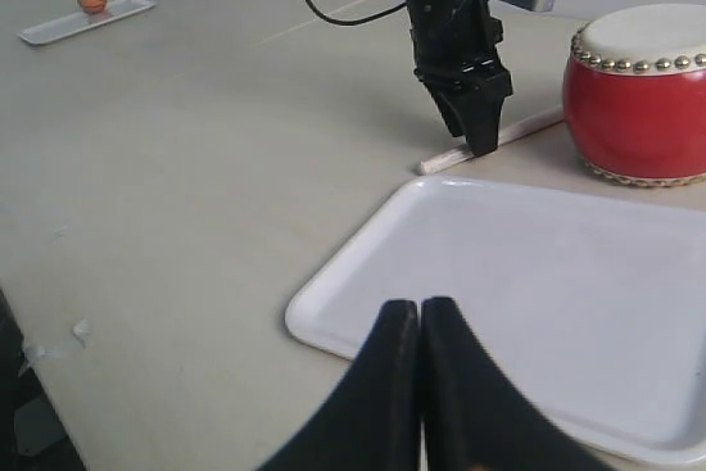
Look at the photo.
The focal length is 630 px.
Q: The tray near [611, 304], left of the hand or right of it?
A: Easy: right.
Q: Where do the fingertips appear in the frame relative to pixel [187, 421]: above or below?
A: The fingertips appear above pixel [187, 421] in the frame.
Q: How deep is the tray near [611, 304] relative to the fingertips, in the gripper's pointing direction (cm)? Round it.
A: It's 23 centimetres.
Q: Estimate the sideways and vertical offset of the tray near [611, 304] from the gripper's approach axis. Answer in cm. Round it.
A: Move 12 centimetres right and 14 centimetres down.
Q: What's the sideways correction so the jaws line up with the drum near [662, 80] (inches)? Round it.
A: Roughly 7 inches right.
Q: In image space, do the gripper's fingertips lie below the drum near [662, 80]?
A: Yes.
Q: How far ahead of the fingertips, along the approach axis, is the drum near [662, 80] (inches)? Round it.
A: About 13 inches, forward only.
